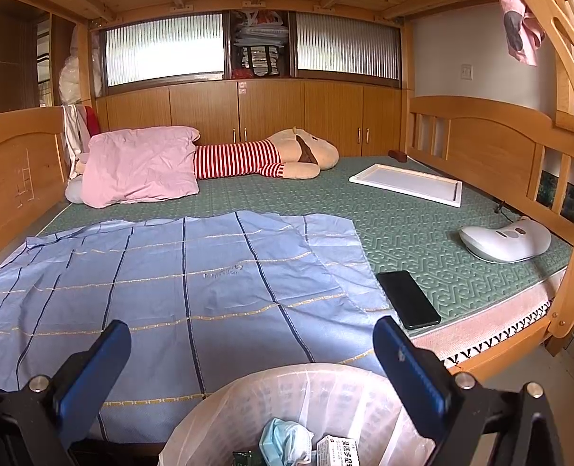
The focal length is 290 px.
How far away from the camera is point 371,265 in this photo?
26.16 inches

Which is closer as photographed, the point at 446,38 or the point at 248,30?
the point at 446,38

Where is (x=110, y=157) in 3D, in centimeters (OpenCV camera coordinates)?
(-74.2, -32.8, 104.8)

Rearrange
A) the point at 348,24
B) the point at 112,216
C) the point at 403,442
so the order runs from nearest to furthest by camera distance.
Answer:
the point at 403,442
the point at 112,216
the point at 348,24

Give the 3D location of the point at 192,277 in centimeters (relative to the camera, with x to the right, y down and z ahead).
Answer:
(-20.3, 9.7, 60.1)

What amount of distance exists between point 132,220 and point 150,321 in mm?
544

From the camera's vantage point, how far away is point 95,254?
26.22 inches

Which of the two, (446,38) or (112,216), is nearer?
(112,216)

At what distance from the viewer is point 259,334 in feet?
1.511

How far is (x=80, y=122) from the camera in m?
1.125

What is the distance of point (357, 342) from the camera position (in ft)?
1.452

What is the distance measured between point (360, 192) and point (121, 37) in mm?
1615

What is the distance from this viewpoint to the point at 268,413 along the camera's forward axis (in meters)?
0.297

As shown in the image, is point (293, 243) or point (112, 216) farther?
point (112, 216)

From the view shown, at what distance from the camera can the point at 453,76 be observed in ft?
4.227

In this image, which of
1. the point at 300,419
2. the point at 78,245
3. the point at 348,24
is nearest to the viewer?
the point at 300,419

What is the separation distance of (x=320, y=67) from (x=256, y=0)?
0.571 meters

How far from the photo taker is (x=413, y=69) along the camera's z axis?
1587 mm

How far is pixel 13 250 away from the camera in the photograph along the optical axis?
2.178 ft

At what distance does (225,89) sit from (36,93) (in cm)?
243.4

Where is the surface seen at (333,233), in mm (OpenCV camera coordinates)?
(128, 0, 791)

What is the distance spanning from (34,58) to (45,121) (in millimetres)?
2333

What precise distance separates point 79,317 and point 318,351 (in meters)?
0.456
